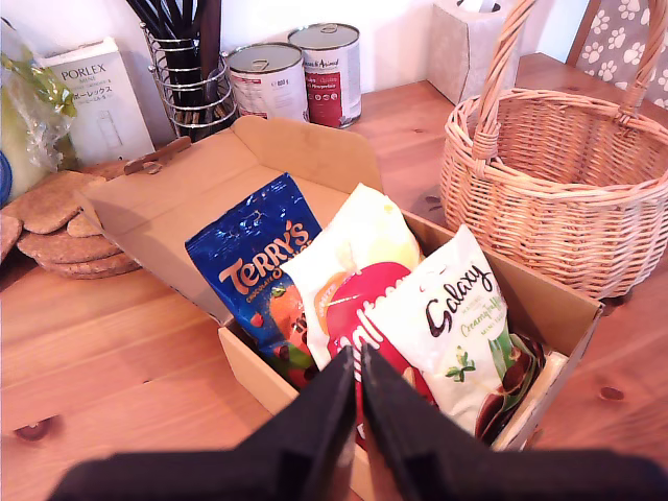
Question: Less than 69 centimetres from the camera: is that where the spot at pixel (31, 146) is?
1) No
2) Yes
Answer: 2) Yes

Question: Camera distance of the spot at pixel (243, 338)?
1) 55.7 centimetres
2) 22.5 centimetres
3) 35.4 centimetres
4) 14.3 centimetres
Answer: 3) 35.4 centimetres

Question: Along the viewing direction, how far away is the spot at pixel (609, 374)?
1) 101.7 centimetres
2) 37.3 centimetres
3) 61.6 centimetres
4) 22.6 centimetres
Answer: 2) 37.3 centimetres

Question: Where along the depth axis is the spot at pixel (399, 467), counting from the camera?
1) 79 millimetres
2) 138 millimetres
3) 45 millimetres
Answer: 1) 79 millimetres

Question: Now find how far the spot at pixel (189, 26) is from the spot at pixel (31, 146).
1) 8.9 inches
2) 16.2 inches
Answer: 1) 8.9 inches

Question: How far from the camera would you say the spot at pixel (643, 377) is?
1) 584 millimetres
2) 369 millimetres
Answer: 2) 369 millimetres

